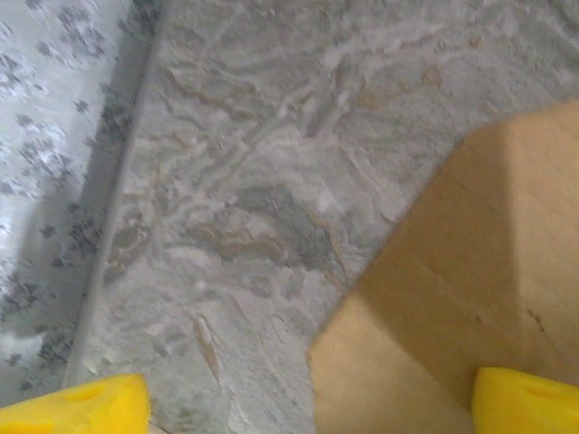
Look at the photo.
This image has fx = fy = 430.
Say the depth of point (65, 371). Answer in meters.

About 0.429 m.

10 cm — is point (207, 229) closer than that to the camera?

No.

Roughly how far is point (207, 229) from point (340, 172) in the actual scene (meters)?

About 0.113 m.

